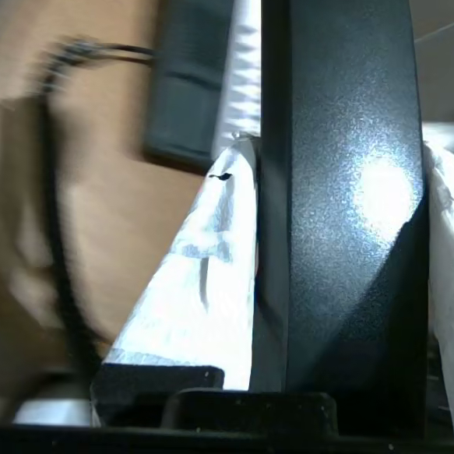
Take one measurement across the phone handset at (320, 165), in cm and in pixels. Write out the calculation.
Actual size ≈ 3.2 cm
Edge pixels: (260, 168), (422, 161)
Size in pixels = √((422 − 260)² + (168 − 161)²) = 162 px
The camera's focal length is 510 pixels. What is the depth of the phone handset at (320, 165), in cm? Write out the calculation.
Depth = focal length × actual size ÷ size in pixels = 510 × 3.2 ÷ 162 = 10.1 cm
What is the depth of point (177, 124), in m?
0.394
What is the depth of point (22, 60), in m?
0.349
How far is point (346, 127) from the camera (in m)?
0.098
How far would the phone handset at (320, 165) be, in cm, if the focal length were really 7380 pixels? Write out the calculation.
Depth = focal length × actual size ÷ size in pixels = 7380 × 3.2 ÷ 162 = 145.8 cm
